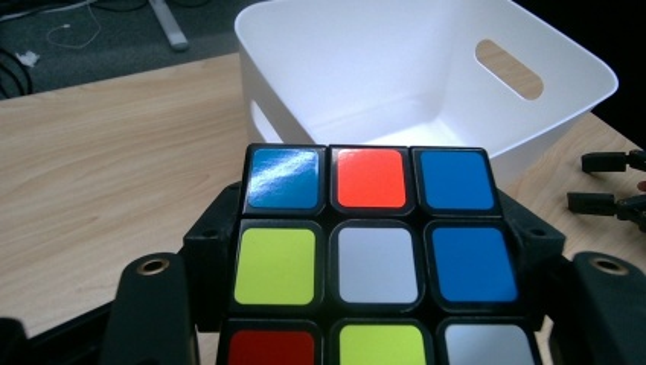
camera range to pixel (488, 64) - 0.516 m
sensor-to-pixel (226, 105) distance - 0.379 m
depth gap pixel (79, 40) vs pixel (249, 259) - 1.293 m
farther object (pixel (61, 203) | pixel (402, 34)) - Pixel (402, 34)
